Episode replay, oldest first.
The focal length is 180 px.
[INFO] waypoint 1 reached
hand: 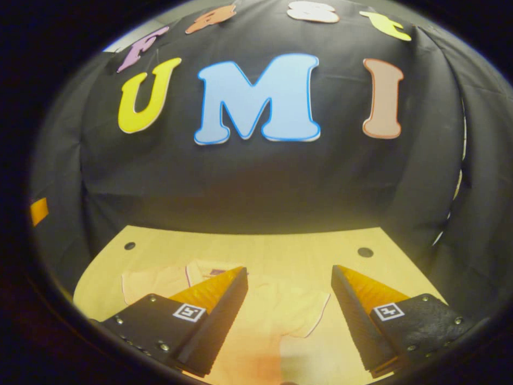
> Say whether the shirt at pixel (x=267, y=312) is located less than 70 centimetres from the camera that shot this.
yes
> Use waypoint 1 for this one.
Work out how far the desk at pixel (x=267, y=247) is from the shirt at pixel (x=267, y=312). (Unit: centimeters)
26.4 centimetres
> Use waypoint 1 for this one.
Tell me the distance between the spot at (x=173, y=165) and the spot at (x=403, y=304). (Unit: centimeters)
62.7 centimetres
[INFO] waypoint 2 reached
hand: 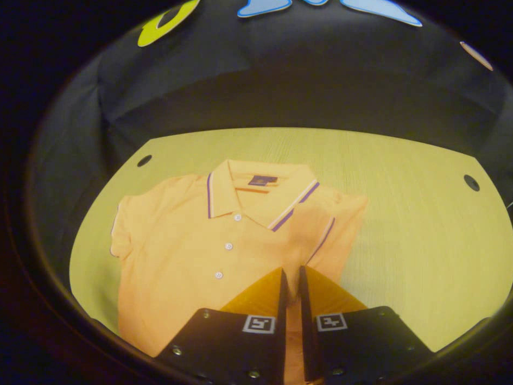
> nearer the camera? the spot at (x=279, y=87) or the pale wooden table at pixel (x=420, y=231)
the pale wooden table at pixel (x=420, y=231)
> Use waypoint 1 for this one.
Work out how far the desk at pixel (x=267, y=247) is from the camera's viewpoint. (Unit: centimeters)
54.3 centimetres
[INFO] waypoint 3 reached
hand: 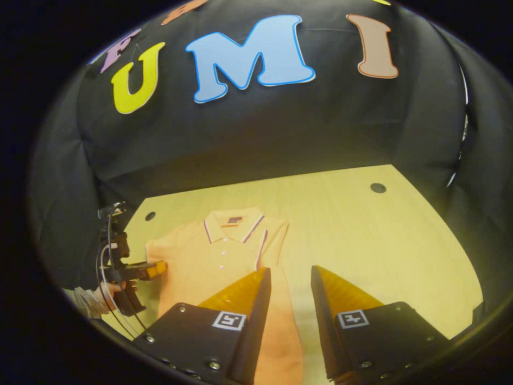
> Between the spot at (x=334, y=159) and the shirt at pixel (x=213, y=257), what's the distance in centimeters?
52.4 centimetres
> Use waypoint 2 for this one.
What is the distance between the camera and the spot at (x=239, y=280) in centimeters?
17.3 centimetres
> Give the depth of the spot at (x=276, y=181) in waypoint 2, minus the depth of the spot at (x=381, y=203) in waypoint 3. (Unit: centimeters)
-12.8 centimetres
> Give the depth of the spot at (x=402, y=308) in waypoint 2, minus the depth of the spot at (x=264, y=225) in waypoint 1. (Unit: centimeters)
-50.6 centimetres
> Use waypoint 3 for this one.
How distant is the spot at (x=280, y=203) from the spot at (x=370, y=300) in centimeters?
45.2 centimetres
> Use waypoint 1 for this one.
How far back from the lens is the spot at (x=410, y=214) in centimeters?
44.0 centimetres
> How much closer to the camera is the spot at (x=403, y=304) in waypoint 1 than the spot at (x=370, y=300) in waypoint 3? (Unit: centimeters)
2.3 centimetres
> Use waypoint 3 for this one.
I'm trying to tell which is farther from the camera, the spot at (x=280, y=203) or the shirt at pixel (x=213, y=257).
the spot at (x=280, y=203)
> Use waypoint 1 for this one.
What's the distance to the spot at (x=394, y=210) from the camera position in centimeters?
49.0 centimetres
